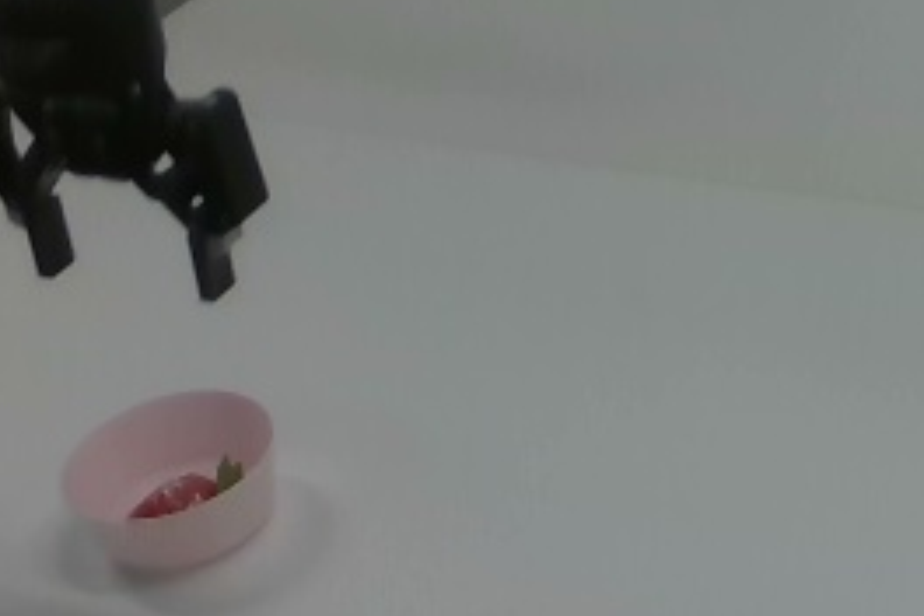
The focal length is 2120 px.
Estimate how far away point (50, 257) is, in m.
1.038
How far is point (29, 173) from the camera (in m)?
0.999
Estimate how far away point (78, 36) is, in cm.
93.2
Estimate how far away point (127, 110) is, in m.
0.966
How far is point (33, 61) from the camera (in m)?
0.936
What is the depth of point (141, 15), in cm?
95.1
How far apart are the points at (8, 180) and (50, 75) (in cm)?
10.4
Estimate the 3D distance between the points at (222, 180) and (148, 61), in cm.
6.2
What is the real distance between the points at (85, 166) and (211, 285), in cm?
8.0
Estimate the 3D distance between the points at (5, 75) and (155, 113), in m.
0.067
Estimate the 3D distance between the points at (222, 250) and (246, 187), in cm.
3.4
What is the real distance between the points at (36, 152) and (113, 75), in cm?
7.3
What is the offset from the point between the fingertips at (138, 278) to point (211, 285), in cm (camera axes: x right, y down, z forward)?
4.2, 0.4, -2.7
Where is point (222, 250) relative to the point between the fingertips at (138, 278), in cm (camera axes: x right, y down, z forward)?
4.9, -1.3, -3.5
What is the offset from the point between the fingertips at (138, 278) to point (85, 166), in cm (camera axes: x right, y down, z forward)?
-1.3, -5.2, -4.1
